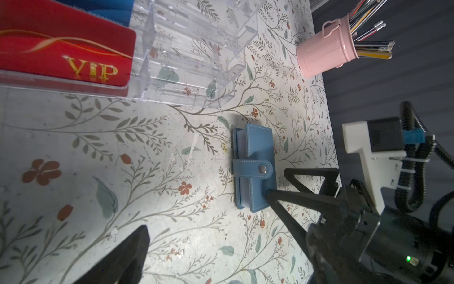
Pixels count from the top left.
Question: Which way, right or left, should a helper shove the red VIP card @ (57, 42), as seen by the camera, so the gap between it and the gripper shrinks?
Answer: right

Question: If the red VIP card @ (57, 42) gets towed away from the middle of the image, which side goes last, left or right?
Answer: right

